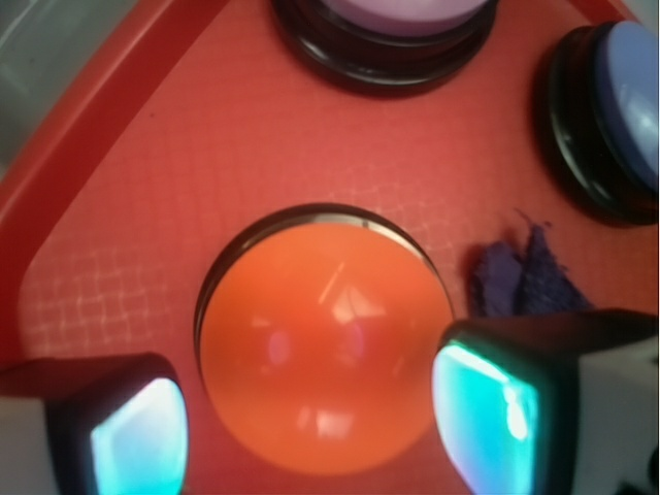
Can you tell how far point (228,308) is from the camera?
3.5 inches

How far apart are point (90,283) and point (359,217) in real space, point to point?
3.8 inches

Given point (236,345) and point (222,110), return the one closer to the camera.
point (236,345)

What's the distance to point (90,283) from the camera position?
4.6 inches

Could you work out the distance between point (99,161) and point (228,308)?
3.1 inches

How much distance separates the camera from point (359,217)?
3.9 inches

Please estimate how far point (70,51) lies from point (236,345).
5.1 inches

